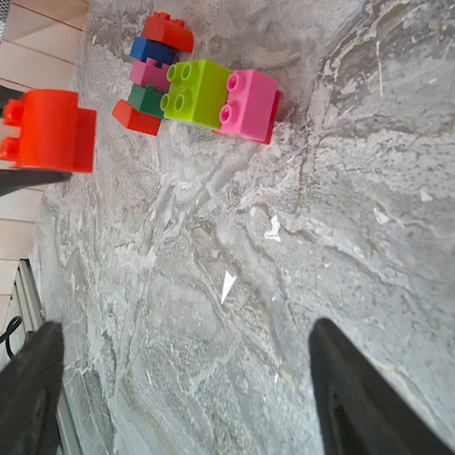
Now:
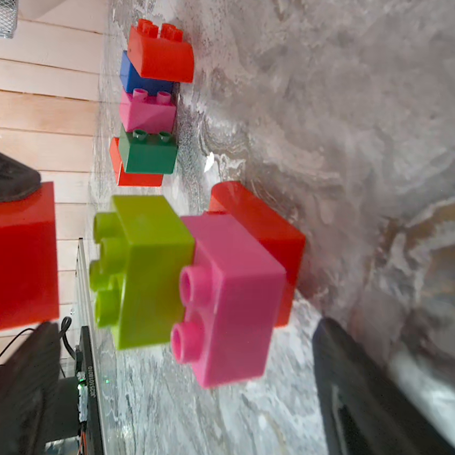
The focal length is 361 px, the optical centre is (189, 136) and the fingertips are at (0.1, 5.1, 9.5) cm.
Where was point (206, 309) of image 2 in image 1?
[242, 95]
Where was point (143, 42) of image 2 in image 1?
[162, 22]
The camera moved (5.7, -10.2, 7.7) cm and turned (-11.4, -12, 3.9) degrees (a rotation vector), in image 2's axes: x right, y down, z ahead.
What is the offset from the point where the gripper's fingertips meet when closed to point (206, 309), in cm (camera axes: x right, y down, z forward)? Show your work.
Same point in image 1: (242, 95)
Lens distortion: small
Corrected for the turn = (242, 95) rotated by (11.4, 12, -3.9) degrees = (322, 8)
Disparity in y = 8 - 309 = -301 px
Pixels from centre = 8 - 136 = -128 px
Depth = (focal length × move down - pixels from centre × move ahead) / disparity = (361 × (-10.2) - (-128) × 7.7) / (-301) = (-3682.2 - (-985.6)) / (-301) = -2696.6 / (-301) = 9.0 cm
Right of the camera ≈ 0.4 cm
Down from the camera ≈ 4.0 cm
Offset = (right, down, depth) - fingertips = (0.4, 4.0, 9.0) - (0.1, 5.1, 9.5) = (0.3, -1.1, -0.5) cm
Would closing now pinch that exact spot? maybe
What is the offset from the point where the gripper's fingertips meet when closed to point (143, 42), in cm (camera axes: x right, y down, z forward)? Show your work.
Same point in image 1: (162, 22)
Lens distortion: small
Corrected for the turn = (162, 22) rotated by (11.4, 12, -3.9) degrees = (228, -65)
Disparity in y = -65 - 42 = -107 px
Pixels from centre = -65 - 136 = -201 px
Depth = (focal length × move down - pixels from centre × move ahead) / disparity = (361 × (-10.2) - (-201) × 7.7) / (-107) = (-3682.2 - (-1547.7)) / (-107) = -2134.5 / (-107) = 19.9 cm
Right of the camera ≈ -2.6 cm
Down from the camera ≈ -4.9 cm
Offset = (right, down, depth) - fingertips = (-2.6, -4.9, 19.9) - (0.1, 5.1, 9.5) = (-2.7, -10.0, 10.4) cm
Would closing now pinch that exact spot? no
